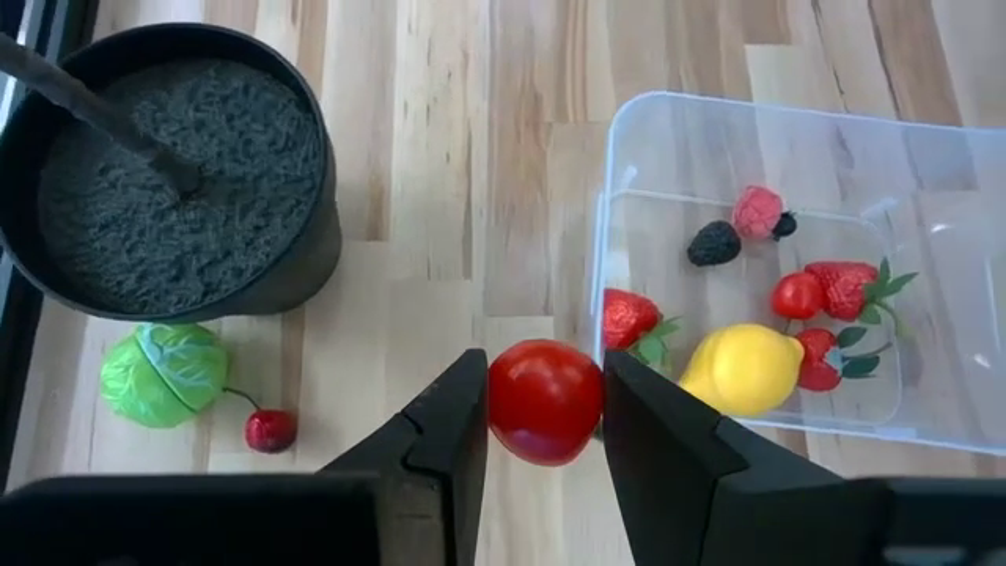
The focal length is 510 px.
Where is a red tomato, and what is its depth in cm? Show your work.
Position in the image: (544, 404)
Edge pixels: (546, 340), (546, 464)
Apparent size = 464 - 340 = 124 px
Real size ≈ 2.4 cm
Distance from the camera = focal length × real size / apparent size = 510 × 2.4 / 124 = 9.9 cm
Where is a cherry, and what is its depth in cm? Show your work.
Position in the image: (271, 428)
Edge pixels: (247, 445), (262, 409)
Apparent size = √((262 - 247)² + (445 - 409)²) = 39 px
Real size ≈ 1.8 cm
Distance from the camera = focal length × real size / apparent size = 510 × 1.8 / 39 = 23.5 cm
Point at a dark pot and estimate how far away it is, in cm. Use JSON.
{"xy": [165, 173], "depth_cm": 18.4}
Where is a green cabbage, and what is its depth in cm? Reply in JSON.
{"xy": [165, 374], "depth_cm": 22.3}
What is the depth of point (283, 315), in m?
0.262
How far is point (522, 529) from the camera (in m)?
0.244
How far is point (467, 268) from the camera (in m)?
0.272
